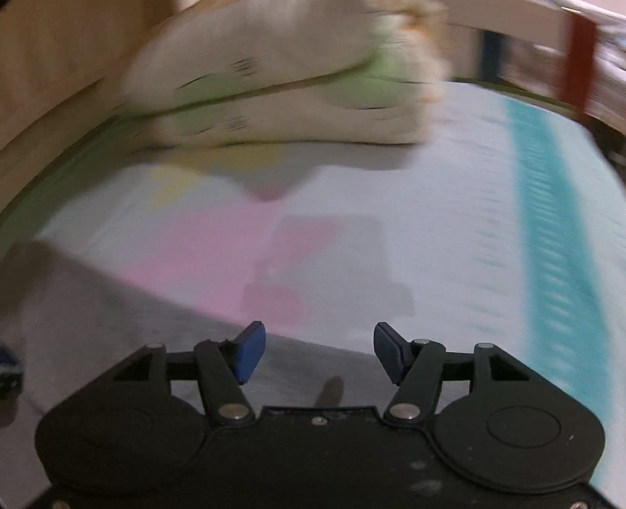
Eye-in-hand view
distant one of point column 444, row 205, point column 454, row 113: Point column 454, row 113.
point column 71, row 247 depth from viewpoint: 30.3 centimetres.
point column 71, row 247 distance from point column 444, row 205: 46.1 centimetres.
point column 261, row 388–point column 454, row 113 distance: 45.5 centimetres.
estimated depth of point column 346, row 214: 25.0 centimetres.
point column 193, row 274 depth estimate: 23.2 centimetres.
larger camera distance point column 377, row 97 or point column 261, row 388: Point column 377, row 97.
